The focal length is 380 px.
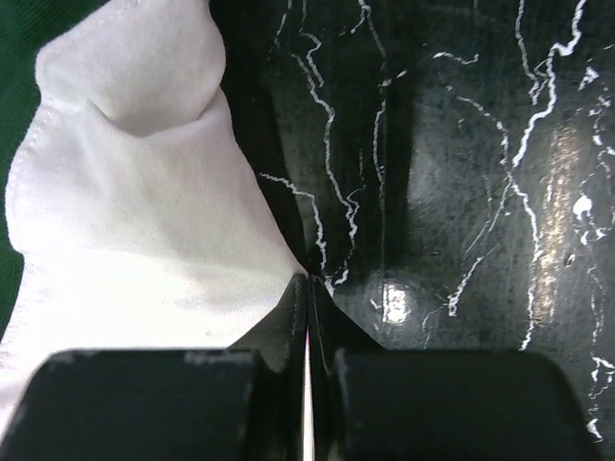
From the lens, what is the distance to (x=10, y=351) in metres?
0.15

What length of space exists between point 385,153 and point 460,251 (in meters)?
0.05

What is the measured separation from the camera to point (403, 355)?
0.03 m

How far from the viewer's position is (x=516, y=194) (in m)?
0.13

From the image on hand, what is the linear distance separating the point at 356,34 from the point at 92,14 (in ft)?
0.26

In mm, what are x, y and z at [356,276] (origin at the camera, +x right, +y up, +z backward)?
(18, -16, -149)

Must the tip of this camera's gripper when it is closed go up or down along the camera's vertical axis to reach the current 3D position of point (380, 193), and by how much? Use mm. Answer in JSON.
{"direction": "up", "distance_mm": 34}

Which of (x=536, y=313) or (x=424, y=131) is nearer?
(x=424, y=131)

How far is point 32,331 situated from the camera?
151 millimetres

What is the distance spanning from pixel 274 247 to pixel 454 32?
0.09m

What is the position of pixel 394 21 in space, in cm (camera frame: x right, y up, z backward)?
(2.5, 6.5, -11.4)

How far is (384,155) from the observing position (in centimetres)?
13.0

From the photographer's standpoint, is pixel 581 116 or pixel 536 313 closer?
pixel 581 116

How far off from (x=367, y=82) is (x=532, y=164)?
0.204 feet

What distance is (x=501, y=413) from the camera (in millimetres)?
31

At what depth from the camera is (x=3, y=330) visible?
0.15 m

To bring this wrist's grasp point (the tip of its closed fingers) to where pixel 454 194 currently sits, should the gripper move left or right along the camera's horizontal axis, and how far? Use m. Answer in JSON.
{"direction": "right", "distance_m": 0.052}

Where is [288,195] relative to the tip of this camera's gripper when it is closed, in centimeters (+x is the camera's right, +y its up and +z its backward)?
(-0.7, 3.4, 1.0)

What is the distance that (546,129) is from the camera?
0.12 m

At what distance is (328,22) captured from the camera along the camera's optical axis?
116mm

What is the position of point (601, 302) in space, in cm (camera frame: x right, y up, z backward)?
(11.0, -2.6, -14.1)

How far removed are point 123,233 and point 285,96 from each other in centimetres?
7.3

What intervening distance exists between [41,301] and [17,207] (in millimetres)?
40

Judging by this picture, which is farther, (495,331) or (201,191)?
(495,331)

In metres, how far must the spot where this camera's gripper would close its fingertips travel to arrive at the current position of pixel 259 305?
0.02
